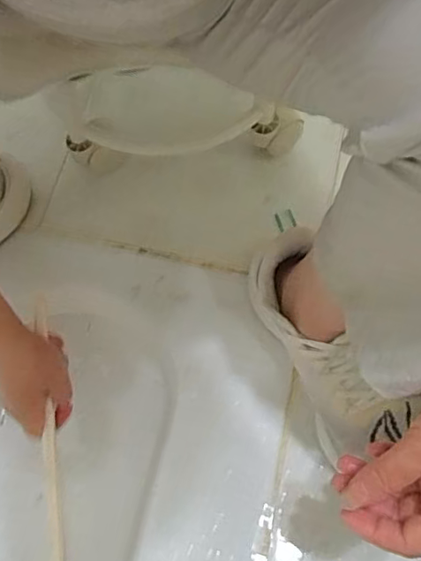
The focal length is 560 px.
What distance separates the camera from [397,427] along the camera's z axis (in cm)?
46.5

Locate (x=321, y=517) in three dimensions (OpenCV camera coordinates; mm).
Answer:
(98, 209, 486)

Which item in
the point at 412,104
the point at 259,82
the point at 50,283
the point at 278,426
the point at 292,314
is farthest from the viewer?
the point at 50,283

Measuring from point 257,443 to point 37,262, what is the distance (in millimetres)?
302

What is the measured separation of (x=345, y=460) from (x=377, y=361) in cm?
7.5

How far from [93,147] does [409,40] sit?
18.09 inches

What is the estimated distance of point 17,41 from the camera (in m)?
0.445

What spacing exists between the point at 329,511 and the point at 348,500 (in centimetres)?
18.9

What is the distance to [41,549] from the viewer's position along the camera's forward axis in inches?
23.66

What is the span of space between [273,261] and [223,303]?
9.1 centimetres

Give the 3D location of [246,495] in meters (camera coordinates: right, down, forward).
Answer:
(0.033, 0.194, 0.496)

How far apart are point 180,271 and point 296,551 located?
29.0 centimetres

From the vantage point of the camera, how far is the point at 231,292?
0.575m

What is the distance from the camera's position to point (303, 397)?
527 millimetres

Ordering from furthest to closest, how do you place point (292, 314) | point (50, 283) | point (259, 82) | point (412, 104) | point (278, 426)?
point (50, 283) > point (278, 426) > point (292, 314) > point (259, 82) > point (412, 104)

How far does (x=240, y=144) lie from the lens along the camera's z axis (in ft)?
2.173

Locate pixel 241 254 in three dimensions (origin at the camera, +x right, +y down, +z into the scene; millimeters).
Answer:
(33, -27, 621)

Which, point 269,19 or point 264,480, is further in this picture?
point 264,480

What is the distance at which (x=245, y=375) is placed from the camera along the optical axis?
541 millimetres

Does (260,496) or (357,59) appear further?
(260,496)

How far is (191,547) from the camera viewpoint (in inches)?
18.61

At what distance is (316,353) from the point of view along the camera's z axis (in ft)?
1.506

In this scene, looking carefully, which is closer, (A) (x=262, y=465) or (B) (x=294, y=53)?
(B) (x=294, y=53)
